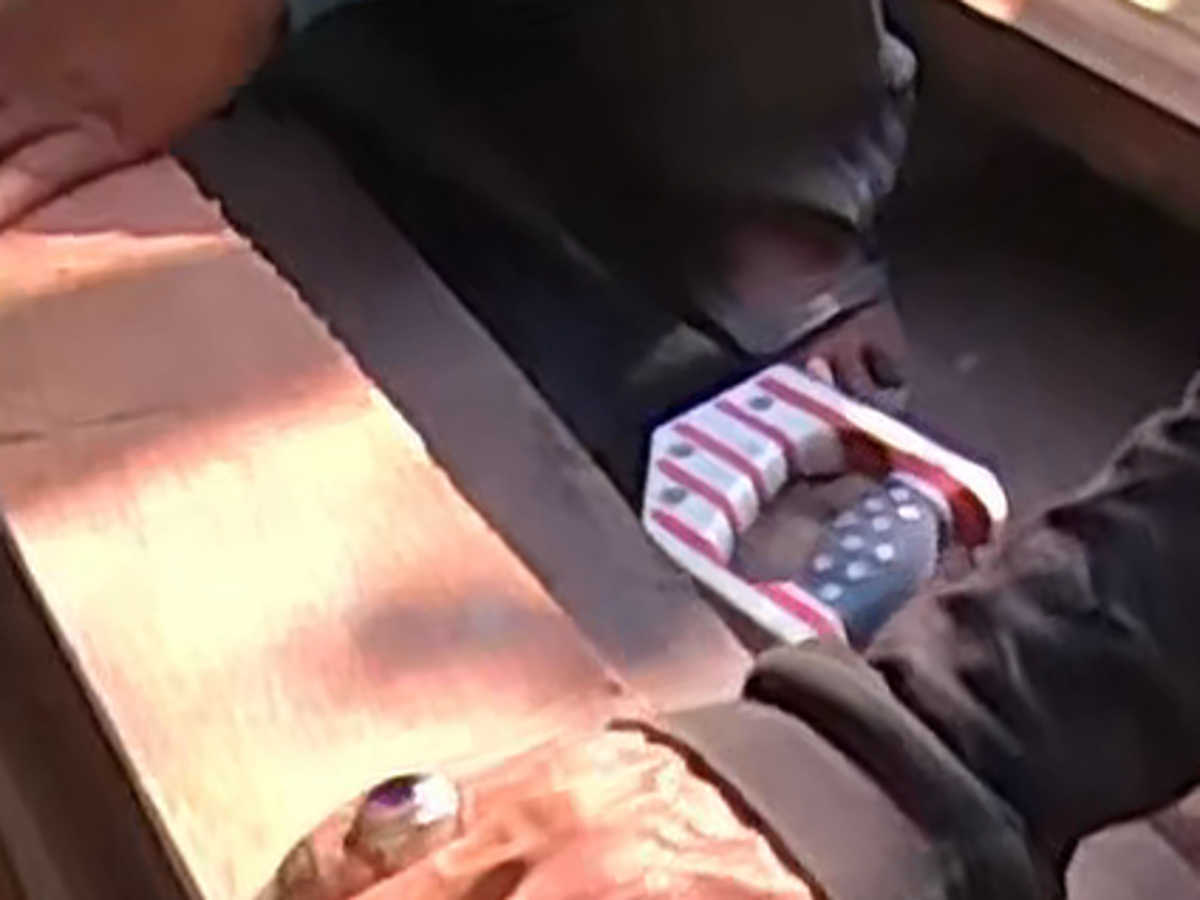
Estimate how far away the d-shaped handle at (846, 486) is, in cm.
81.1
